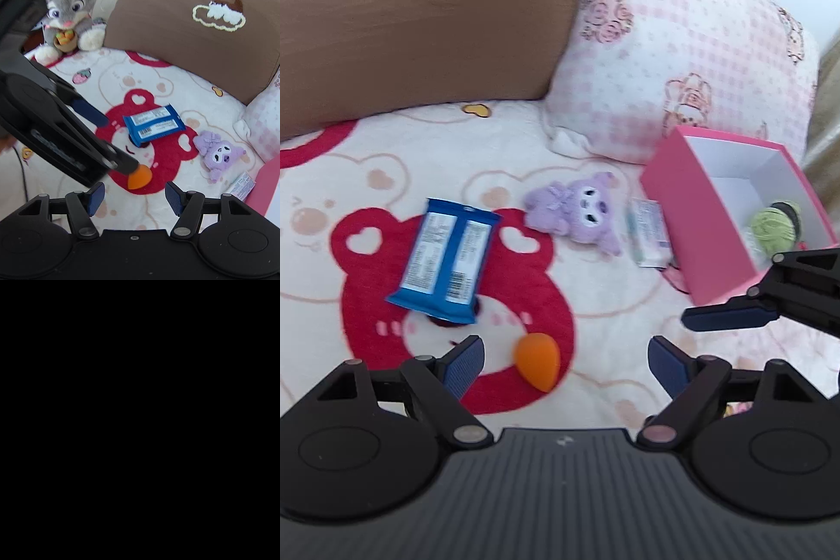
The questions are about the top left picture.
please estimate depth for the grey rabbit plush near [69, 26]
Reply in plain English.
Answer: Depth: 39.6 centimeters.
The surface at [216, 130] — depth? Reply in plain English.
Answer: 33.5 centimeters from the camera.
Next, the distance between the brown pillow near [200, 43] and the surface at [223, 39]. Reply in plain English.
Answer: Best guess: 6.3 centimeters.
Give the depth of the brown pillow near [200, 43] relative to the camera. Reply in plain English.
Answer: Its depth is about 33.5 centimeters.
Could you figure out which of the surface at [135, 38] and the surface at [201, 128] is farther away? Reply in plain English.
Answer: The surface at [135, 38].
